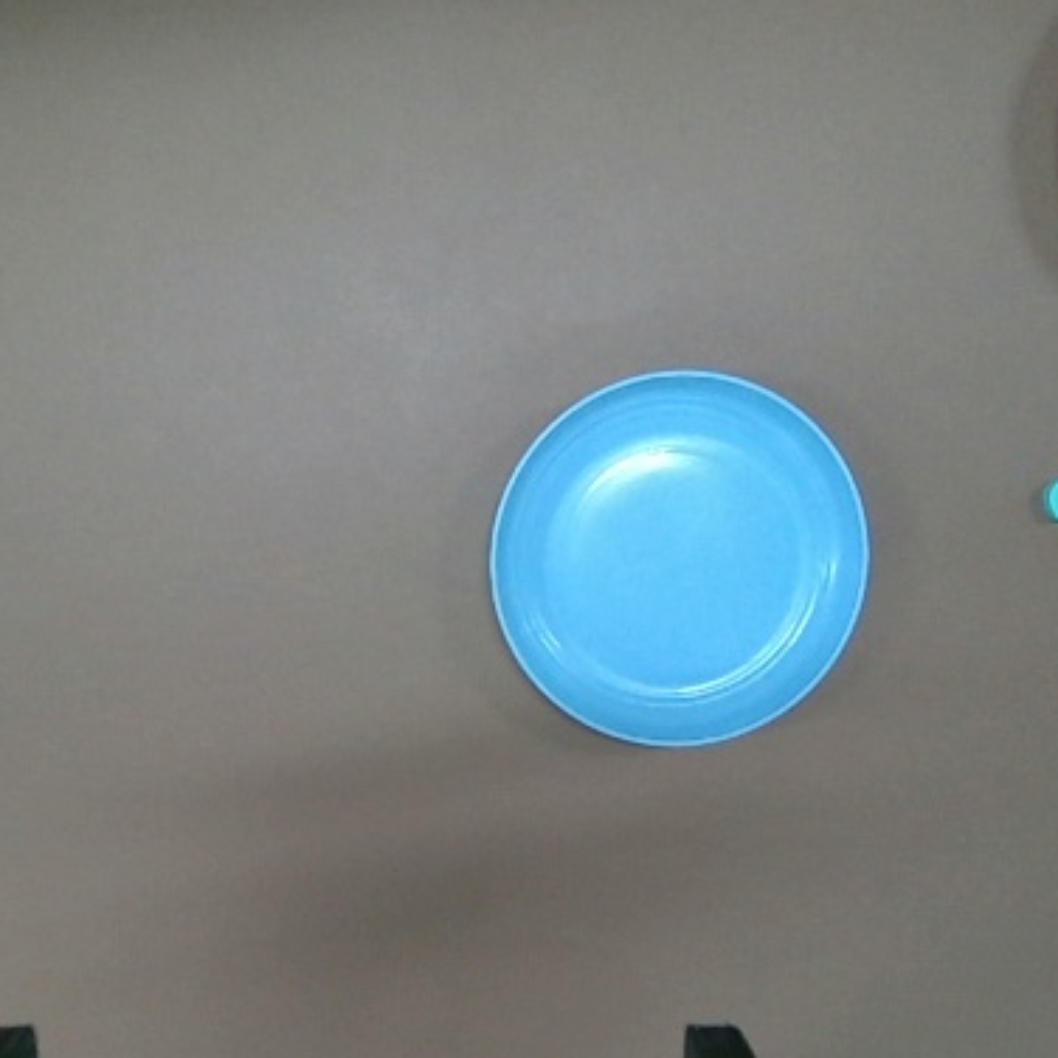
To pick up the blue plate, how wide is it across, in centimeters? Maybe 19.6 cm.
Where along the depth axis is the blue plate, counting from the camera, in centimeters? The depth is 58.6 cm.
